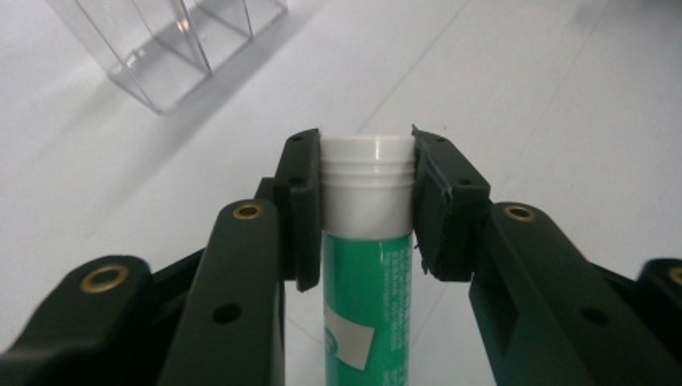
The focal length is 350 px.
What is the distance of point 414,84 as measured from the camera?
0.240m

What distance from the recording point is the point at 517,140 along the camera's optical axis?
22.4 centimetres

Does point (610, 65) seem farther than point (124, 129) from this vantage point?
Yes

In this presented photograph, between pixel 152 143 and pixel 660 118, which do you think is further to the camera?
pixel 660 118

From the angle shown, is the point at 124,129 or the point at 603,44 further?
the point at 603,44

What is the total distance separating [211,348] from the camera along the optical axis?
4.8cm

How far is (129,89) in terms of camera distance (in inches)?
8.97

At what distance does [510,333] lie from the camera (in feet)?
0.224

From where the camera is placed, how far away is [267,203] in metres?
0.080

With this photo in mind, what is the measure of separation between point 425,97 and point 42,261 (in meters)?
0.242

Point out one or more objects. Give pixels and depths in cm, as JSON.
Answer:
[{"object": "green tube", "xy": [367, 306], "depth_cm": 8.5}]

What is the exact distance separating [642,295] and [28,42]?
1.149 feet

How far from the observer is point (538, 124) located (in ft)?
0.754

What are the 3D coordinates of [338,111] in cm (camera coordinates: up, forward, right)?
(5.3, 22.7, -0.2)

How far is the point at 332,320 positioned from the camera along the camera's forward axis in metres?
0.089

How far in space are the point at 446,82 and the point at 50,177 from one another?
0.254 m

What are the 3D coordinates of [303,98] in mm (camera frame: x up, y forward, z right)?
(63, 231, -25)

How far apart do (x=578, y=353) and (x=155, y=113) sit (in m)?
0.243
